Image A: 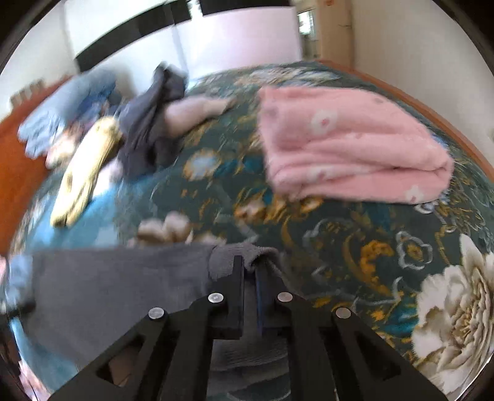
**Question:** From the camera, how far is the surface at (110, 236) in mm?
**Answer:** Close to 242mm.

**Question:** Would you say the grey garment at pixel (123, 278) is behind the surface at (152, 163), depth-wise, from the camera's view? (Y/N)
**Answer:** N.

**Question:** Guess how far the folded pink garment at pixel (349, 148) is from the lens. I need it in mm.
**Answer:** It's about 186mm away.

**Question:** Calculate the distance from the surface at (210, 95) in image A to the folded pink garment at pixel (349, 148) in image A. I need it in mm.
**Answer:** About 627mm.

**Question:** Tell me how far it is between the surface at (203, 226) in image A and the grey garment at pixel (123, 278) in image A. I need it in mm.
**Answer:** Estimated: 114mm.

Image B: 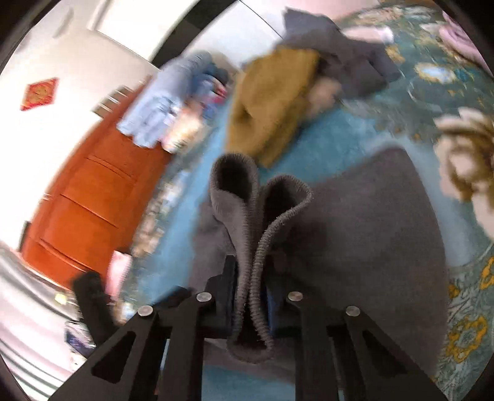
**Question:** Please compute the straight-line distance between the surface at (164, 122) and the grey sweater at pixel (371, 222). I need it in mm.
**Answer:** Close to 1016mm.

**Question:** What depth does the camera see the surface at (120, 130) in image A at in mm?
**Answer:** Somewhere near 332mm.

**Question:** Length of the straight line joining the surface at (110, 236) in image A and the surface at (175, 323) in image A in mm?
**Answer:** Close to 256mm.

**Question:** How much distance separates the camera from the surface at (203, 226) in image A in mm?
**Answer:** It's about 219mm away.

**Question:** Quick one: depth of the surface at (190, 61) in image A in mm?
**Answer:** 1194mm or so.

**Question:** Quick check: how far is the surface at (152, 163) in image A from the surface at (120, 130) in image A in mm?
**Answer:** roughly 137mm

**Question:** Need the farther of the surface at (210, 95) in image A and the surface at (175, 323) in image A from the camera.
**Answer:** The surface at (210, 95) in image A, I'd say.

